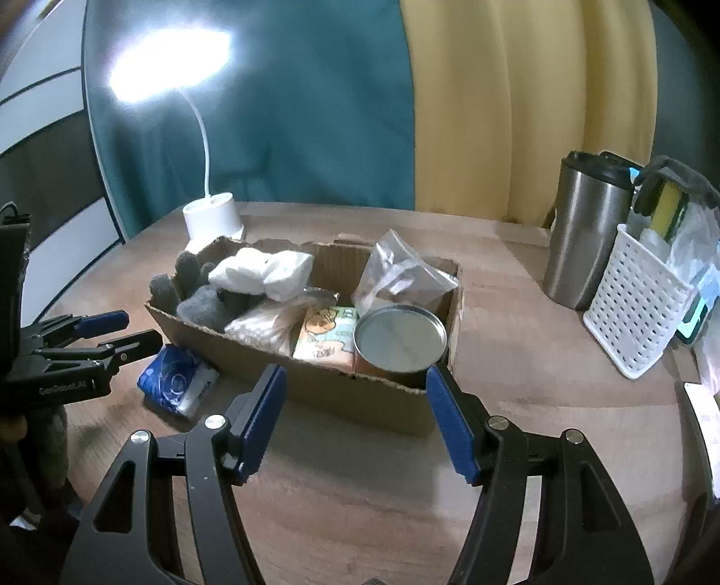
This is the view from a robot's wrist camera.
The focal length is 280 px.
Question: Along the viewing direction, how far away is the spot at pixel [294, 367]? Round it.
Answer: 6 inches

Question: I want to know how far the spot at pixel [179, 244] is from the camera. Round it.
Answer: 17 inches

Question: Which of these two is further from the camera: the spot at pixel [373, 218], the spot at pixel [506, 415]?
Answer: the spot at pixel [373, 218]

Question: Guess how far the spot at pixel [456, 292] is from the lens. Round it.
Answer: 7 inches

Question: How far is the spot at pixel [405, 436] from me, looking through this camera? Round it.
Answer: 7 inches

Question: Tell me how far it is between the spot at pixel [373, 218] and the spot at pixel [324, 434]. Round it.
Answer: 14 inches

Question: What is the depth value of the spot at pixel [324, 434]? Round it.
Answer: 7 inches

